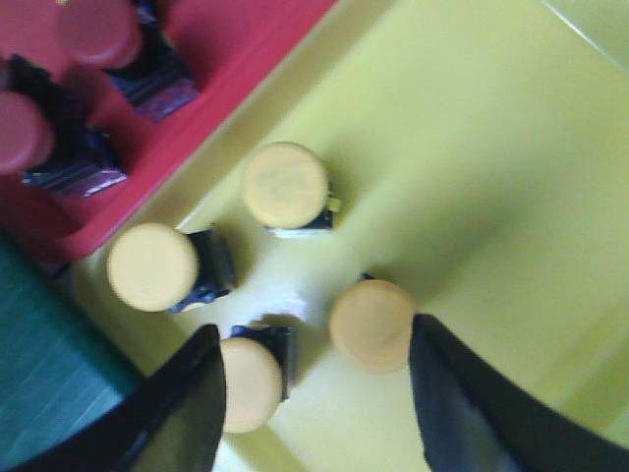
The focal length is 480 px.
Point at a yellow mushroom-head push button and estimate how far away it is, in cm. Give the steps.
Location: (371, 314)
Endpoints: (363, 369), (378, 280)
Size in pixels = √((378 − 363)² + (369 − 280)²) = 90 px
Physical size ≈ 3.7 cm
Depth = focal length × physical size / size in pixels = 480 × 3.7 / 90 = 19.7 cm
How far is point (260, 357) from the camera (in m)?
0.200
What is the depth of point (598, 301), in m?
0.257
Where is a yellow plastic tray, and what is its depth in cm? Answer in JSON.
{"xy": [466, 123], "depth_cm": 27.5}
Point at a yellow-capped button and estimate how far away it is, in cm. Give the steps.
Location: (151, 263)
Endpoints: (112, 247), (192, 287)
Size in pixels = √((192 − 112)² + (287 − 247)²) = 89 px
Physical size ≈ 3.8 cm
Depth = focal length × physical size / size in pixels = 480 × 3.8 / 89 = 20.5 cm
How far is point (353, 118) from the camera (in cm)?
28.2
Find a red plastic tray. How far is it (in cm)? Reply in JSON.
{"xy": [230, 41], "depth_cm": 29.3}
